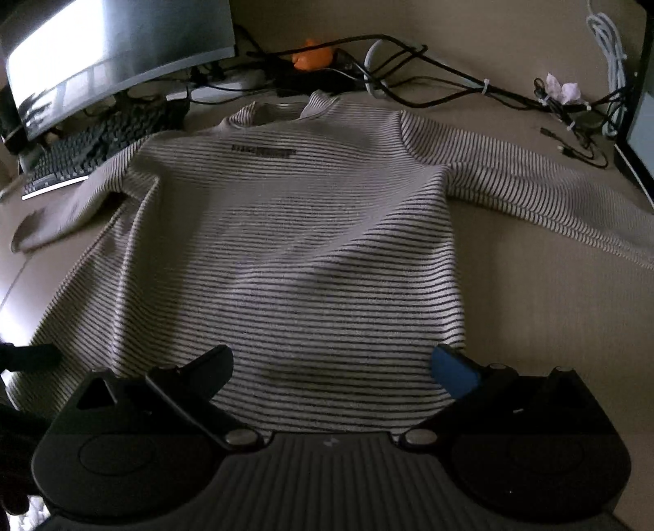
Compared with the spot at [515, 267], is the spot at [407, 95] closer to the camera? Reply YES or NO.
NO.
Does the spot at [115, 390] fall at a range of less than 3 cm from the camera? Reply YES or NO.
NO.
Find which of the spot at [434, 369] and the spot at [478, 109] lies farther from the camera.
The spot at [478, 109].
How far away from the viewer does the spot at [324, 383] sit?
14.9 cm.
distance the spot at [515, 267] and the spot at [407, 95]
27.2 cm.
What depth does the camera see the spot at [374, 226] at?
19.5 cm.
